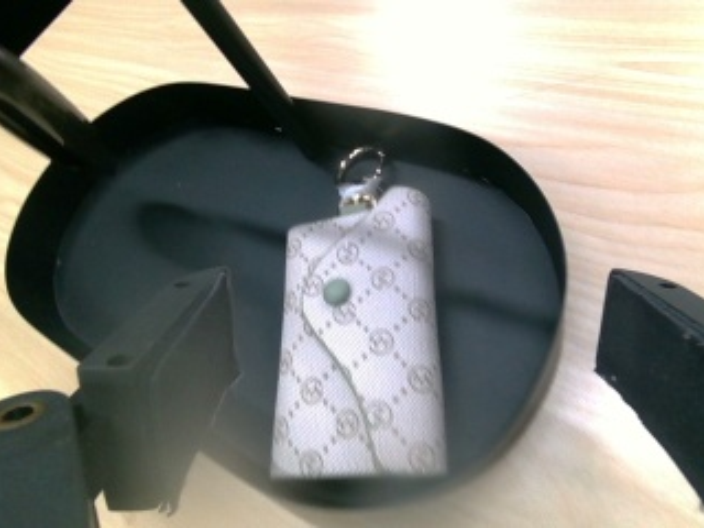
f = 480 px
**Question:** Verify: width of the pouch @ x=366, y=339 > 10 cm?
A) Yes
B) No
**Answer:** B

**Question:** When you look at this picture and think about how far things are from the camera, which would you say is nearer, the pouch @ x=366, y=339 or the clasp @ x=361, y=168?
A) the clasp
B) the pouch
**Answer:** B

